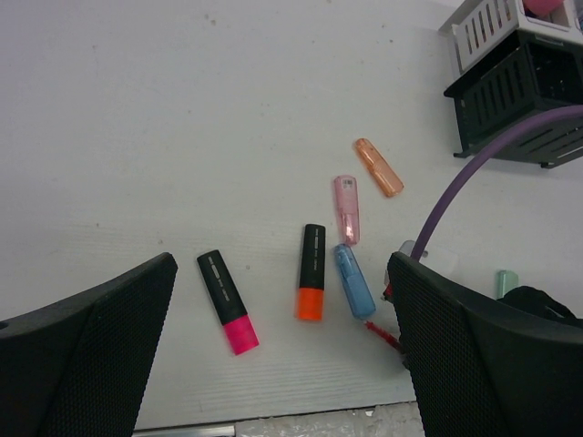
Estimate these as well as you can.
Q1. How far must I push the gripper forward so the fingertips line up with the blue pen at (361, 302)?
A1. around 11 centimetres

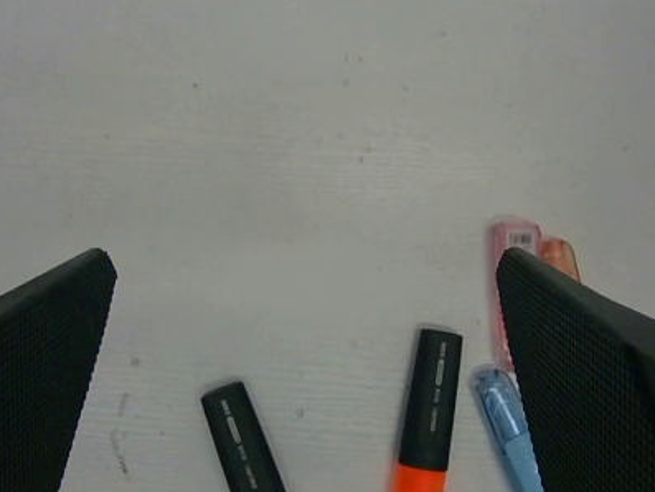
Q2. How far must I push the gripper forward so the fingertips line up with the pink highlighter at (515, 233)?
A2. around 14 centimetres

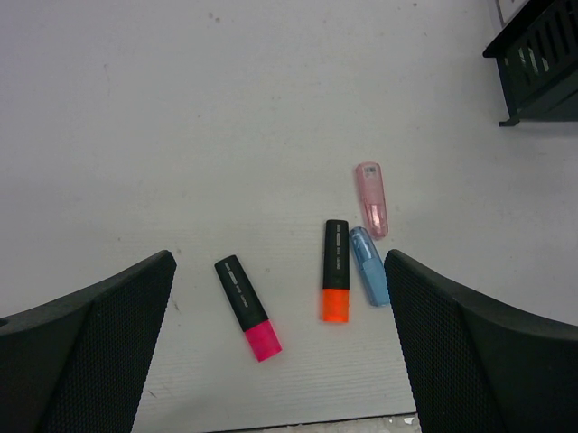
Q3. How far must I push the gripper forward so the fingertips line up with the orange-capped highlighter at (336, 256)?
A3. around 13 centimetres

